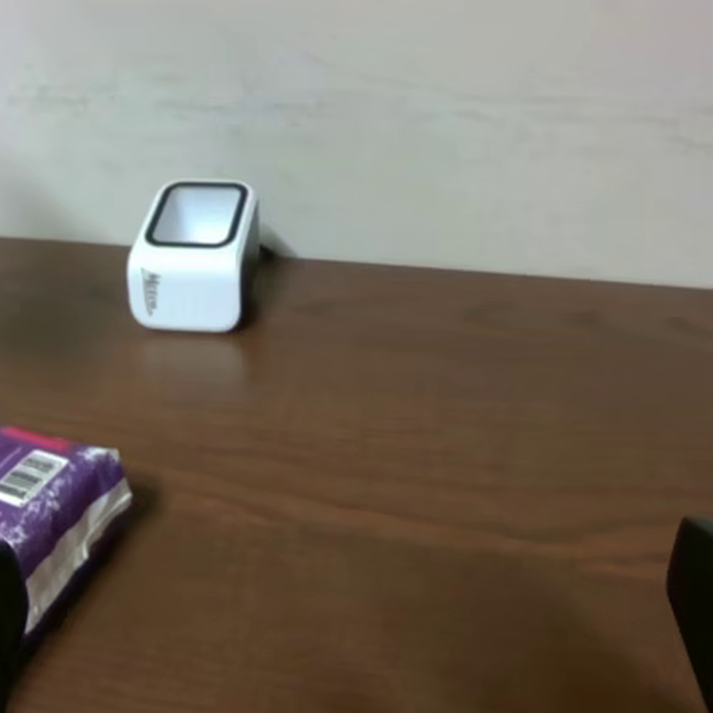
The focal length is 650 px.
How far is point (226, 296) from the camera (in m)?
0.477
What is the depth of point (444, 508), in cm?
33.7
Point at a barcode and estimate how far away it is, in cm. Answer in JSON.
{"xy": [44, 464], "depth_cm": 28.1}
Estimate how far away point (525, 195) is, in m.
0.554
